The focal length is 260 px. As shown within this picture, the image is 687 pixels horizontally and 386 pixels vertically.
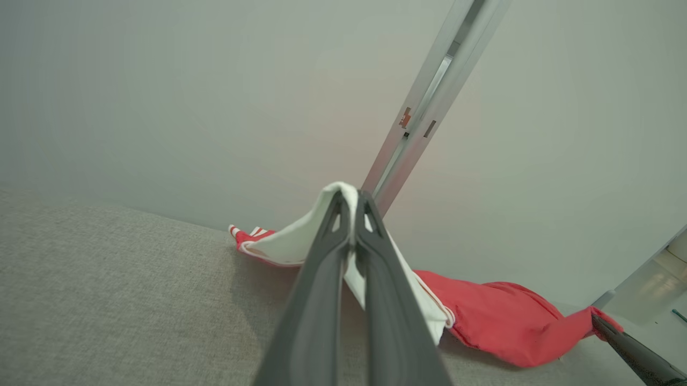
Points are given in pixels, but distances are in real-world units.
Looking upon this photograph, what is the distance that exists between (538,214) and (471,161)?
0.259 m

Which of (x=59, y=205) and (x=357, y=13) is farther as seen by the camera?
(x=357, y=13)

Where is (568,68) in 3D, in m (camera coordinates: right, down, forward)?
(0.410, -0.210, 0.461)

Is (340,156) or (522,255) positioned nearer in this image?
(340,156)

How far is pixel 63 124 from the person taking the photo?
42.8cm

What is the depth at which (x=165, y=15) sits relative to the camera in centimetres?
37.3

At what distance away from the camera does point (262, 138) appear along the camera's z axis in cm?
47.8

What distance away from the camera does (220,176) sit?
0.505 m

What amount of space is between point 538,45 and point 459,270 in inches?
21.05

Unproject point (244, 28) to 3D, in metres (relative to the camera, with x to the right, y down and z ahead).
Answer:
(-0.150, -0.237, 0.392)

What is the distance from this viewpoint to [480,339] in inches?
10.18

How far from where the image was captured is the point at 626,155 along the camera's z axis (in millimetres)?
568

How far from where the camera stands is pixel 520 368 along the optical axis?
0.828 ft

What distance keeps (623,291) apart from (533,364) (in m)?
0.981

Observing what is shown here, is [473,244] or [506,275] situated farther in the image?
[506,275]

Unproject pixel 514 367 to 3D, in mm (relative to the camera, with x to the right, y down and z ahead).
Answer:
(171, 184, 251)

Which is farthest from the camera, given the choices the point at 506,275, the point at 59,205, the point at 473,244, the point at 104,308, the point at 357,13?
the point at 506,275

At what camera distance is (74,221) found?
7.64 inches

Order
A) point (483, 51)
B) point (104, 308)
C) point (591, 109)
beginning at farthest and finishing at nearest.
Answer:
point (591, 109) → point (483, 51) → point (104, 308)

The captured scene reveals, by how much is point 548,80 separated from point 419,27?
0.266 m

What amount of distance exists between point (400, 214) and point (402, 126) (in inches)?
7.81

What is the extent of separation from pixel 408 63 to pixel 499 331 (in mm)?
401

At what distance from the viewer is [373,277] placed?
7.0 cm
